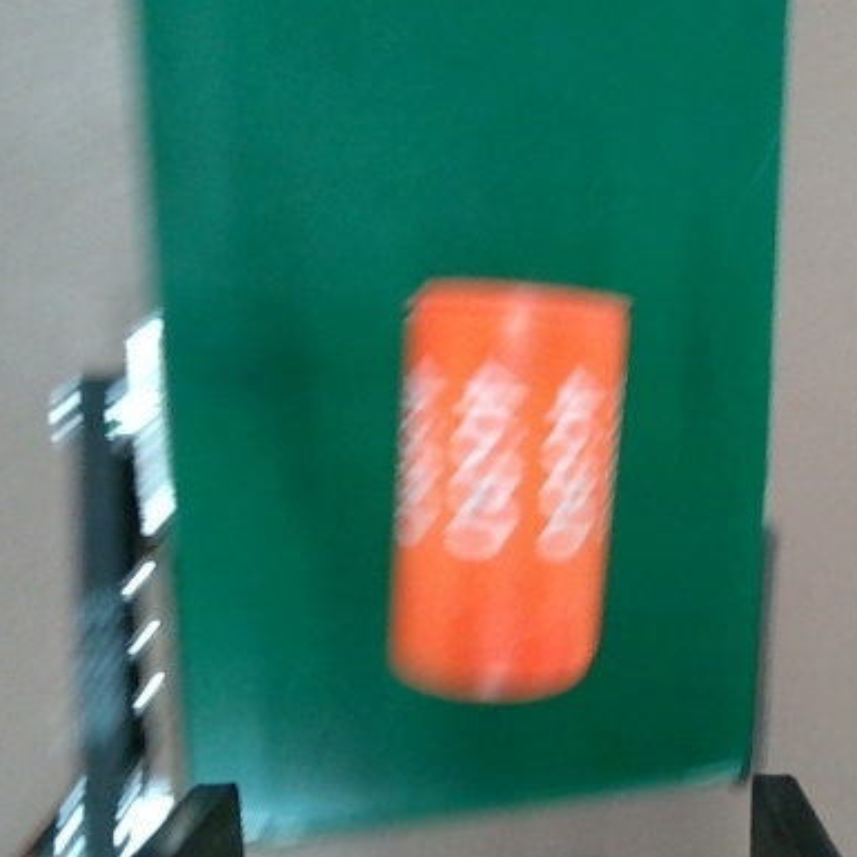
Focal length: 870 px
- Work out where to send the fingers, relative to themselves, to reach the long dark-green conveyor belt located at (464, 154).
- 11 mm to the left, 131 mm up and 42 mm forward
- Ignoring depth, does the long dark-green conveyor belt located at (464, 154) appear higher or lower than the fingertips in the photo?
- higher
